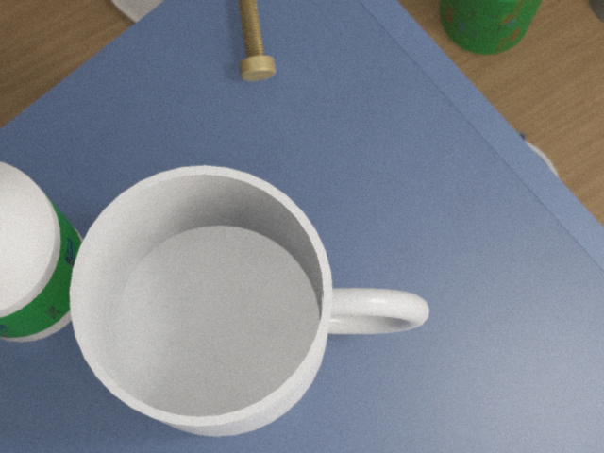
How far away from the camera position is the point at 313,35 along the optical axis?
0.552 metres

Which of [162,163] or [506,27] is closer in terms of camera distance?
[162,163]

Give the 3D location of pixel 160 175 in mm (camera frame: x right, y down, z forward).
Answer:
(-49, -18, 443)

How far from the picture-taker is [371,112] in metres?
0.545

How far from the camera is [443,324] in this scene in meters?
0.527

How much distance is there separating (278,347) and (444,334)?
0.224 ft

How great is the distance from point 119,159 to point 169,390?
0.329ft

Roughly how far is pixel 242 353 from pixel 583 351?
5.51 inches

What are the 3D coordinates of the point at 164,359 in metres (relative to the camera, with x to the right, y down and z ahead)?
(-0.056, 0.054, 0.520)

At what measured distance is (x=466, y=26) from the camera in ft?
3.204

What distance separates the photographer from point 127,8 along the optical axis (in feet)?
3.339

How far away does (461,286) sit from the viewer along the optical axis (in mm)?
530

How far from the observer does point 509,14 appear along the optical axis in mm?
932

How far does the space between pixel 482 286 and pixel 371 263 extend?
47 mm

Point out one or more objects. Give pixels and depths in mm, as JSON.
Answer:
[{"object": "bolt", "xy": [254, 45], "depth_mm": 539}]

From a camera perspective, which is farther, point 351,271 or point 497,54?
point 497,54

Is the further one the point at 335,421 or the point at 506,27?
the point at 506,27

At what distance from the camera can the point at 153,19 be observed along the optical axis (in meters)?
0.553
